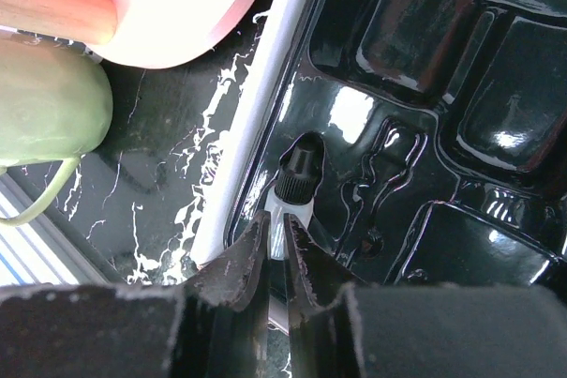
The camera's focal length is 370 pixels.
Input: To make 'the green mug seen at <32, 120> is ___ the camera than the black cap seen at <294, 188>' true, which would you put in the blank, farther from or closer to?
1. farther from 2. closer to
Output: 1.
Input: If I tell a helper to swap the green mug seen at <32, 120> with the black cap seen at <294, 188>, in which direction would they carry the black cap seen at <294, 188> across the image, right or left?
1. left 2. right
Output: 1.
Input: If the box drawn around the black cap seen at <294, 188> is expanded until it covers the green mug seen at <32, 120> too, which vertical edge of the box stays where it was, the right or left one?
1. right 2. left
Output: 1.
